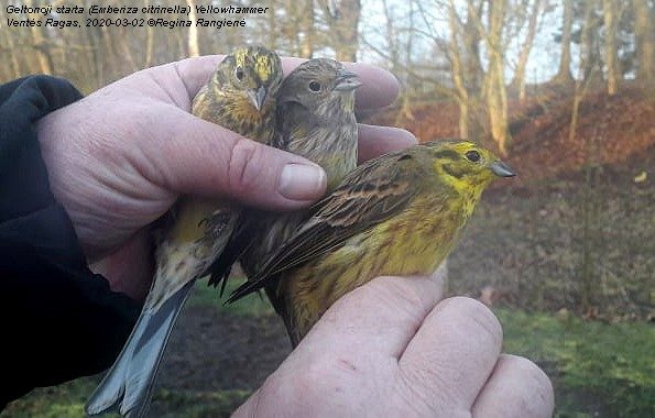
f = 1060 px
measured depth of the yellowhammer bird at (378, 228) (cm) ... 39
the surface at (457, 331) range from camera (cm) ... 38
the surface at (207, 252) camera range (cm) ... 38
